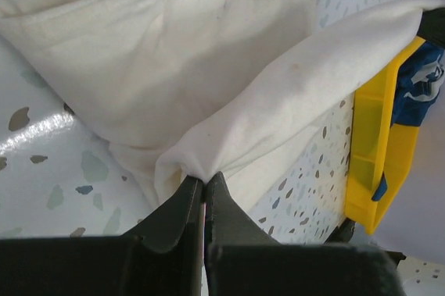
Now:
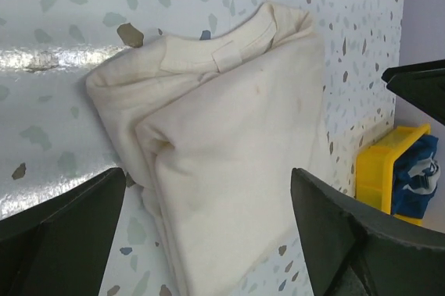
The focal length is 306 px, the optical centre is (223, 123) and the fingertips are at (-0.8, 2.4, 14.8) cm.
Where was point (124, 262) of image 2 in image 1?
[85, 201]
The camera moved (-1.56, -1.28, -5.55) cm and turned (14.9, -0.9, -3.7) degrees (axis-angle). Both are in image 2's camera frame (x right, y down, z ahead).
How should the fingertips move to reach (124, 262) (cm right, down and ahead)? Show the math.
Match in image 1: (85, 201)
Lens distortion: small
With the camera's turn undone = (85, 201) rotated by (-14.9, 0.9, 3.7) degrees = (69, 283)
Shift in x = 69 - 124 = -55 px
Pixels from centre = 69 - 223 = -154 px
Depth = (focal length · move right - pixels from centre · move ahead) / shift = (306 · (-1.56) - (-154) · (-5.55)) / (-55) = (-477.36 - 854.7) / (-55) = -1332.06 / (-55) = 24.2 cm
Right of the camera = (x - centre x) · depth / focal length = (124 - 223) · 24.2 / 306 = -7.8 cm
Down from the camera = (y - centre y) · depth / focal length = (262 - 123) · 24.2 / 306 = 11.0 cm
Offset = (right, down, depth) - fingertips = (-7.8, 11.0, 24.2) - (-0.8, 2.4, 14.8) = (-7.0, 8.6, 9.4) cm
Is that point where the fingertips would close? no
